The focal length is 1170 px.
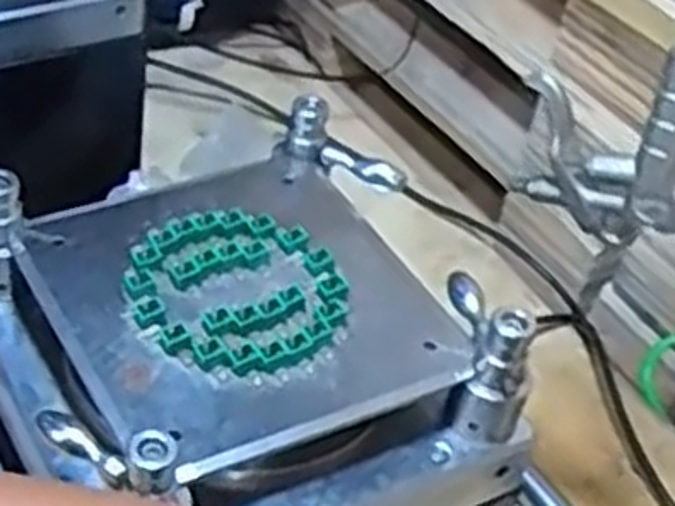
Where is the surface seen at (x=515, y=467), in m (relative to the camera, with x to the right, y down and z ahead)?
(0.083, 0.101, 0.563)

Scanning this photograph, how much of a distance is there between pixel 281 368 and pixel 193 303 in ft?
0.177

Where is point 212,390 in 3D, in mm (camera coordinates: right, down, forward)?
(-54, 59, 499)

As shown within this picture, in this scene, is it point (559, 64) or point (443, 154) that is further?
point (443, 154)

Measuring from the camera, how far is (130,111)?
2.998 feet

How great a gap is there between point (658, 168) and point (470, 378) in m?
0.140

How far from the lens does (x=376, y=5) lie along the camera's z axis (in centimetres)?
139.5

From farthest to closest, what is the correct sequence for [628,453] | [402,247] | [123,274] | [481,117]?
[481,117] → [402,247] → [628,453] → [123,274]

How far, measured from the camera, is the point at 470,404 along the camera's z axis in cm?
54.6

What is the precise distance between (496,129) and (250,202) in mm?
730

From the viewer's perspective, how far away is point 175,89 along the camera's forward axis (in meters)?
1.150

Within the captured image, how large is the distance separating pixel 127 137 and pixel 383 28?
21.90 inches

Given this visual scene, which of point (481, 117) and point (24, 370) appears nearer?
point (24, 370)

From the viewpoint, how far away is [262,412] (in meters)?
0.494

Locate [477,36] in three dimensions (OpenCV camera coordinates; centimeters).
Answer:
(13.9, -21.7, 119.8)

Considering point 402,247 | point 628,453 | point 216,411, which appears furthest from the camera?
point 402,247

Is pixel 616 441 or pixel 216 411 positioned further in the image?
pixel 616 441

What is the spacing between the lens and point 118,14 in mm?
828

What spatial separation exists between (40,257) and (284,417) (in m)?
0.149

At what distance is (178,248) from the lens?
0.559m

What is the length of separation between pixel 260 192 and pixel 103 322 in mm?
128

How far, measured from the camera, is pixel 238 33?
1247 mm

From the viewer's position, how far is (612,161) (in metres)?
0.591
